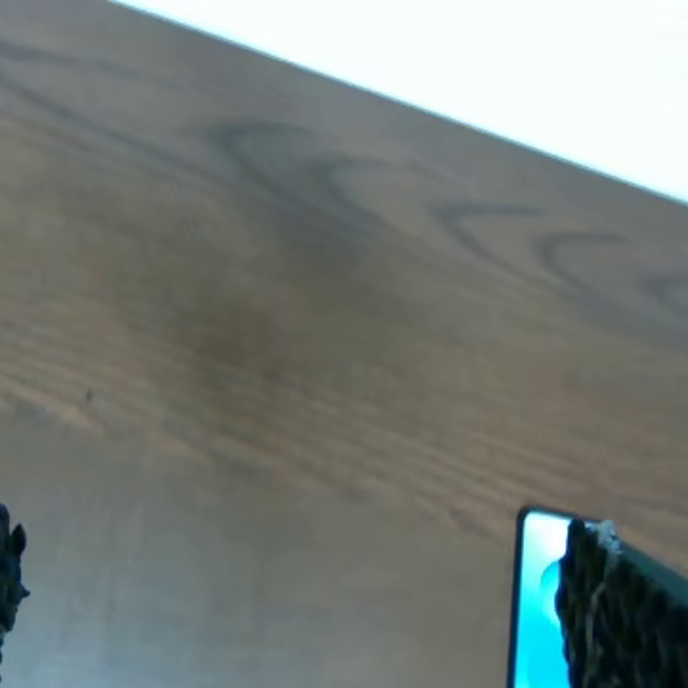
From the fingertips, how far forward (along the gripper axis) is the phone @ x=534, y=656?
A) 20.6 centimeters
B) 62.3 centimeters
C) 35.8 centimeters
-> A
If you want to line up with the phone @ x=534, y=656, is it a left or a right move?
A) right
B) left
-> A
